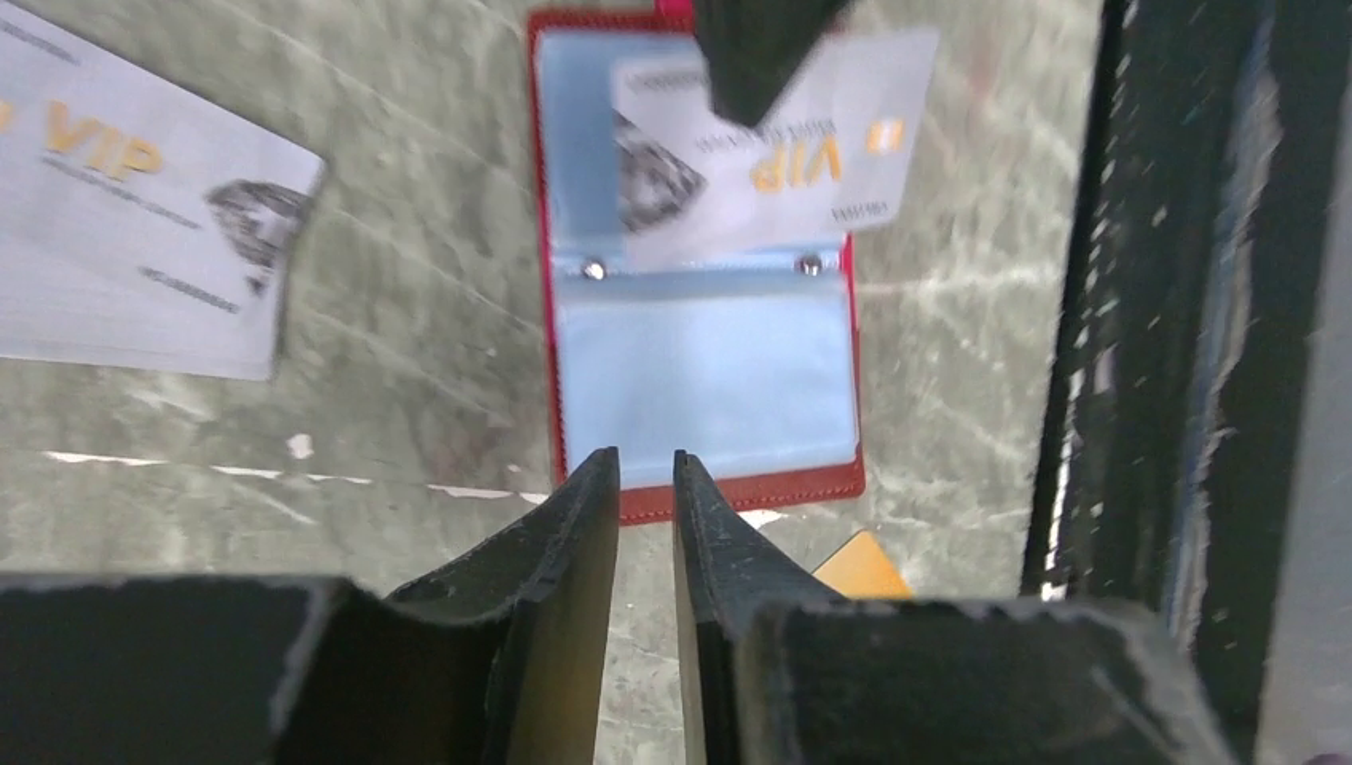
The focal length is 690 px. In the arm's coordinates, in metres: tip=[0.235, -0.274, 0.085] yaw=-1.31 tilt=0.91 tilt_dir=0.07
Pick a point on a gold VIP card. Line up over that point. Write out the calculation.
Gold VIP card: pixel (729, 190)
Spot straight below the gripper: (603, 442)
Error right in the picture ≈ 0.025 m
Error up in the picture ≈ 0.068 m
Picture right, in the arm's axes = (cos(yaw), sin(yaw)) = (cos(-1.31), sin(-1.31)) = (0.258, -0.966)
Picture up, in the arm's axes = (-sin(yaw), cos(yaw)) = (0.966, 0.258)
Move = error right × picture right + error up × picture up = 0.025 × (0.258, -0.966) + 0.068 × (0.966, 0.258) = (0.072, -0.007) m
Target = tip + move = (0.235, -0.274) + (0.072, -0.007) = (0.307, -0.281) m
Length of the move = √(0.072² + (-0.007)²) = 0.072 m
Lined up before moving (within 0.02 m)? 0.072 ≥ 0.02, so no
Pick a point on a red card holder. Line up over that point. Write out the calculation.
Red card holder: pixel (574, 35)
Spot straight below the gripper: (603, 442)
Error right in the picture ≈ -0.011 m
Error up in the picture ≈ 0.122 m
Picture right, in the arm's axes = (cos(yaw), sin(yaw)) = (cos(-1.31), sin(-1.31)) = (0.258, -0.966)
Picture up, in the arm's axes = (-sin(yaw), cos(yaw)) = (0.966, 0.258)
Move = error right × picture right + error up × picture up = -0.011 × (0.258, -0.966) + 0.122 × (0.966, 0.258) = (0.115, 0.042) m
Target = tip + move = (0.235, -0.274) + (0.115, 0.042) = (0.350, -0.232) m
Length of the move = √(0.115² + 0.042²) = 0.122 m
Lined up before moving (within 0.02 m)? 0.122 ≥ 0.02, so no
